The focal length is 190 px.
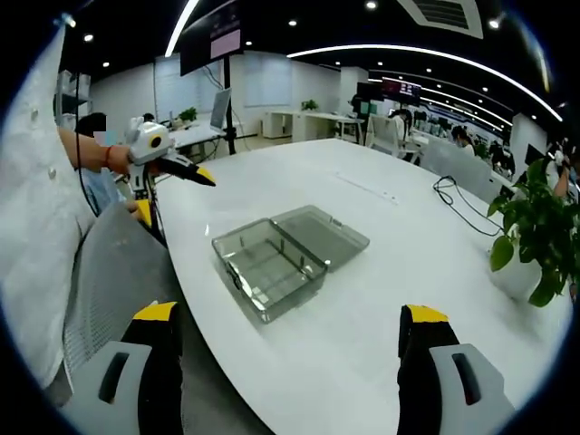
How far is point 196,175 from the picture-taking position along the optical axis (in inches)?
13.93

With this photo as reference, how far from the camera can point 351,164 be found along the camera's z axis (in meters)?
0.795

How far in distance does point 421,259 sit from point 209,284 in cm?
40.8

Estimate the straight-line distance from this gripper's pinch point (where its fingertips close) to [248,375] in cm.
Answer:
14.0

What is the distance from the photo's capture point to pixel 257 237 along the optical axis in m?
0.362

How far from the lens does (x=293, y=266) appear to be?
322 mm

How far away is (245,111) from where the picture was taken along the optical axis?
176.58 inches

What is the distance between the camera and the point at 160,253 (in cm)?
31.9

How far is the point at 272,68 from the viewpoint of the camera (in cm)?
418.6

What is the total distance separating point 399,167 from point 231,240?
0.890 metres

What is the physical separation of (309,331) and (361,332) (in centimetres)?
7.2

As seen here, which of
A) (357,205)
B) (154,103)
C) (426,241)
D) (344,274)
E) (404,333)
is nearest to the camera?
(404,333)

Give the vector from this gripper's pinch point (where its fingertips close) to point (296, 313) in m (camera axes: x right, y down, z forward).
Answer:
(0.005, 0.067, 0.124)

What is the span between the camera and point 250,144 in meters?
4.273

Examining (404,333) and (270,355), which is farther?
(270,355)

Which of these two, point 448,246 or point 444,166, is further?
point 444,166

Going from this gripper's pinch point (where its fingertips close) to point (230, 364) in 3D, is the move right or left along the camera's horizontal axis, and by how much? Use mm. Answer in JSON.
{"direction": "left", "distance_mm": 78}

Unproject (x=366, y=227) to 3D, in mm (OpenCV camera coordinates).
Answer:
(175, 11, 418)

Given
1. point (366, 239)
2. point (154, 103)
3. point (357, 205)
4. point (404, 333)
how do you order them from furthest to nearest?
point (154, 103), point (357, 205), point (366, 239), point (404, 333)

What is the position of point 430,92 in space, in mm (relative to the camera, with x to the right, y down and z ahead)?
(4483, -4157, 3855)

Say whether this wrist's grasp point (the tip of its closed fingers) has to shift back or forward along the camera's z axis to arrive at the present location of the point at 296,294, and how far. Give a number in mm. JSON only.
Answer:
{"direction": "forward", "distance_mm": 110}

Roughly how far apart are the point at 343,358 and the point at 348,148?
1.109m

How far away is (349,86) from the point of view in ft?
15.505

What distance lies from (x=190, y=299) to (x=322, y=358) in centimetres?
21.0

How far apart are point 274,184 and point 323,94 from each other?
6.391 meters

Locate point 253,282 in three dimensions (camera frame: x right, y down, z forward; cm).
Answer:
(-5.9, 9.6, 29.1)

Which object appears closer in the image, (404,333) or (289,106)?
(404,333)
